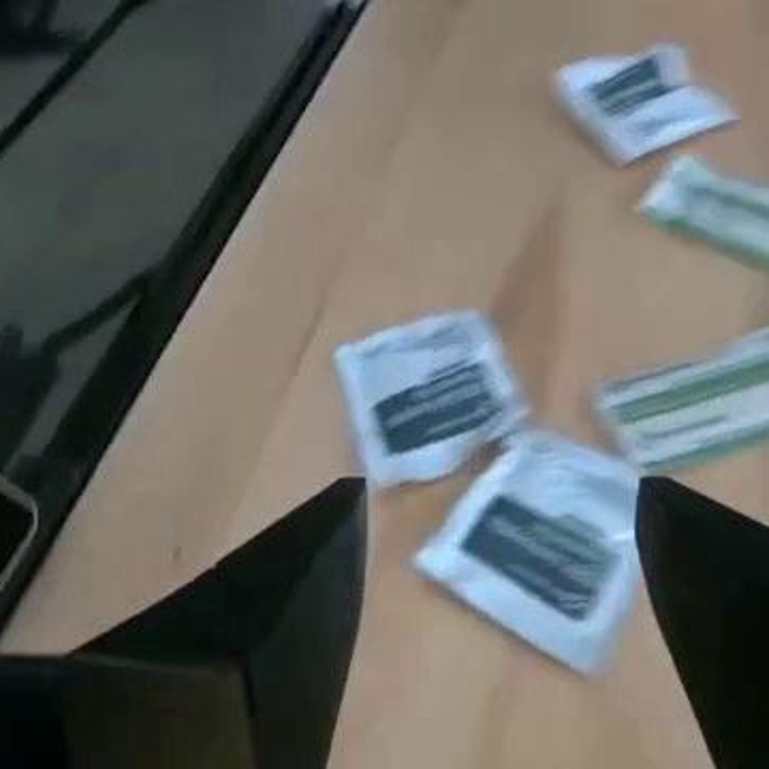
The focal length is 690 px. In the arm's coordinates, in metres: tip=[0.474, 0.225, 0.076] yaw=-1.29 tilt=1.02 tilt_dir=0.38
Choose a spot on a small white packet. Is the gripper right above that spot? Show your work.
Small white packet: pixel (530, 552)
Spot straight below the gripper: (540, 647)
Gap right in the picture ≈ 0.000 m
Gap up in the picture ≈ 0.025 m
Picture right, in the arm's axes = (cos(yaw), sin(yaw)) = (cos(-1.29), sin(-1.29)) = (0.277, -0.961)
Picture up, in the arm's axes = (-sin(yaw), cos(yaw)) = (0.961, 0.277)
Move = gap right × picture right + gap up × picture up = 0.000 × (0.277, -0.961) + 0.025 × (0.961, 0.277) = (0.024, 0.007) m
Target = tip + move = (0.474, 0.225) + (0.024, 0.007) = (0.498, 0.232) m
Length of the move = √(0.024² + 0.007²) = 0.025 m
Lined up (within 0.02 m)? 0.025 ≥ 0.02, so no
